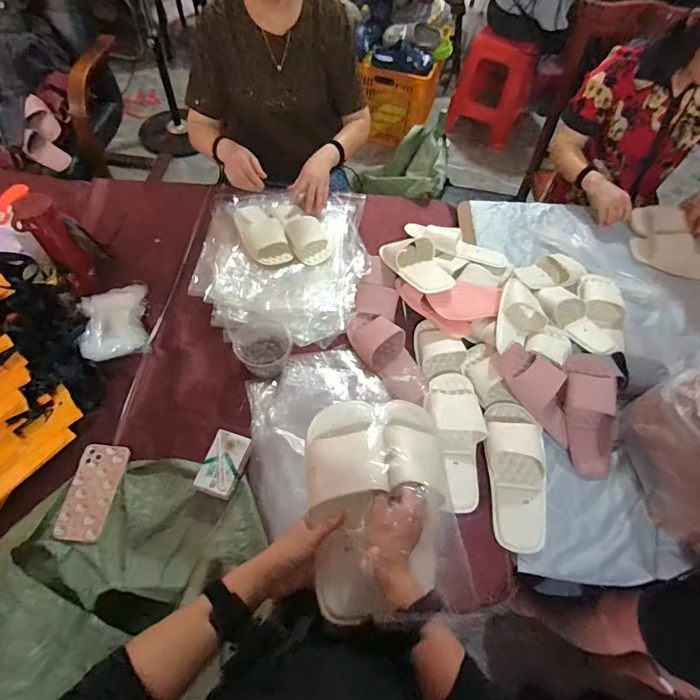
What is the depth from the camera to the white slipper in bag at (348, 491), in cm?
56.5
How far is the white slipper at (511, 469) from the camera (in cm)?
79.9
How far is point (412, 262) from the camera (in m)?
0.969
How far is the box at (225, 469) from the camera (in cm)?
77.2
